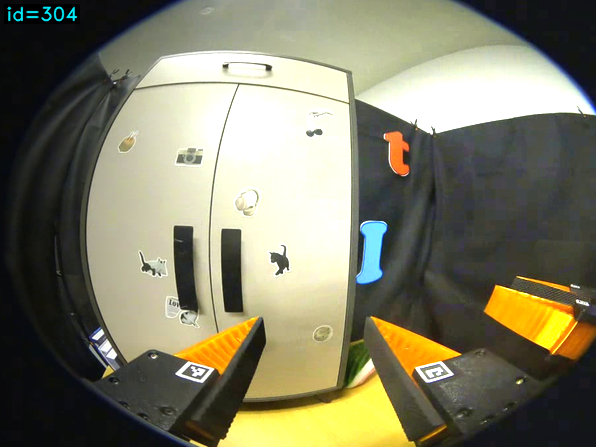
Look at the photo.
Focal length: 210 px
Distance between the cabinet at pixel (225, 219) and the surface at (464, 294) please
approx. 1.092 metres

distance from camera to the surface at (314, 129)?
approx. 0.391 metres

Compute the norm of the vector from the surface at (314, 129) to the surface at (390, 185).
approx. 0.681 metres

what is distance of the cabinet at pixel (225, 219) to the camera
approx. 0.338 metres

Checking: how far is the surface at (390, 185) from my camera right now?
approx. 0.932 metres

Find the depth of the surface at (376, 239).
approx. 0.932 metres

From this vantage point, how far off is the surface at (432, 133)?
approx. 1.084 metres

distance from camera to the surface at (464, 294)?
approx. 0.739 metres

